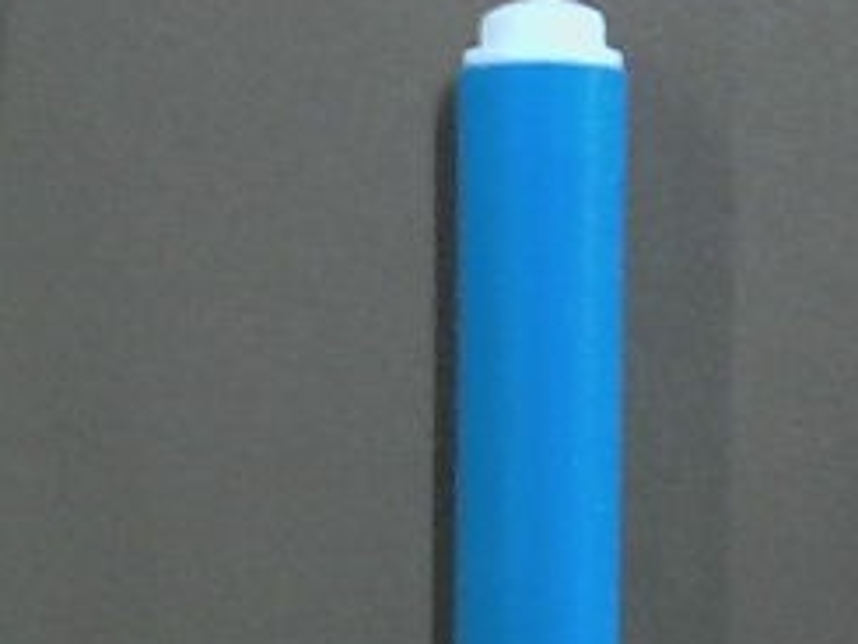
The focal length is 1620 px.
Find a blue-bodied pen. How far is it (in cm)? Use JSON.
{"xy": [534, 530], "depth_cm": 14.7}
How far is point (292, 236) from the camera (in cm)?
15.9
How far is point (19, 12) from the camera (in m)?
0.159
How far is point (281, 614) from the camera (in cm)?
15.9
